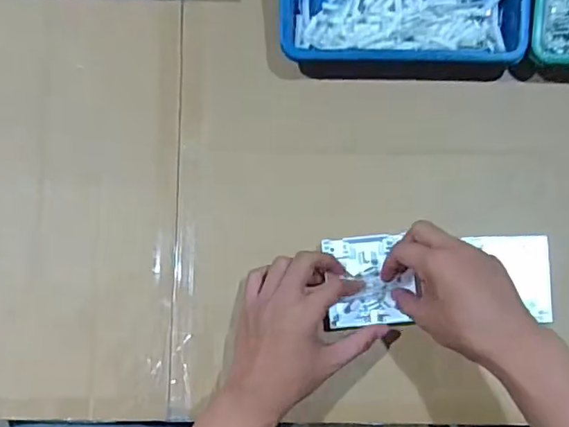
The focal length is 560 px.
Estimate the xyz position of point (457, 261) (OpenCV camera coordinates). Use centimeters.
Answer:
(14.1, 4.1, 44.4)

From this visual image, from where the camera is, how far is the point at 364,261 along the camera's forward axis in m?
0.53

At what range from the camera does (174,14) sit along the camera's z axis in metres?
0.61

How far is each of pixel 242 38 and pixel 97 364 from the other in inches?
13.86

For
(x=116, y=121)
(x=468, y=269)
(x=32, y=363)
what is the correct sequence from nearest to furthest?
(x=468, y=269) < (x=32, y=363) < (x=116, y=121)

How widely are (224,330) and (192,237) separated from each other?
0.320ft

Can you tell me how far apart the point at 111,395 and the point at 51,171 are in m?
0.23

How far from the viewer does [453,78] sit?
1.913 ft

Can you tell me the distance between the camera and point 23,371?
53.1 centimetres

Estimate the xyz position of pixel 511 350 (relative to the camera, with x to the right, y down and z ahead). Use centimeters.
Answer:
(17.1, 10.3, 39.6)

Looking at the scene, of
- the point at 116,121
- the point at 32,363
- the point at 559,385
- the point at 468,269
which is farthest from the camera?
the point at 116,121

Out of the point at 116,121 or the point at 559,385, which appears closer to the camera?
the point at 559,385

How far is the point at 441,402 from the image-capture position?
21.12 inches

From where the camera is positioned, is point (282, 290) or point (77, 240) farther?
point (77, 240)

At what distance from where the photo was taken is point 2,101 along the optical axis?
1.962ft

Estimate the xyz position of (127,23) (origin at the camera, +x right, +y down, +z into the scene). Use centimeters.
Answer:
(-15.3, -18.2, 60.7)

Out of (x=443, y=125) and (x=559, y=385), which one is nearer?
(x=559, y=385)

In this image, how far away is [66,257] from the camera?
22.23 inches

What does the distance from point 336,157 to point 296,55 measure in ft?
0.37

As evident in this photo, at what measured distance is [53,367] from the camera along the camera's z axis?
531 millimetres

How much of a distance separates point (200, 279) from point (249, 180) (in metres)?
0.12

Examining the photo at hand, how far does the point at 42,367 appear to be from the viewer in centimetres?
53.1

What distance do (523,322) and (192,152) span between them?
0.35m
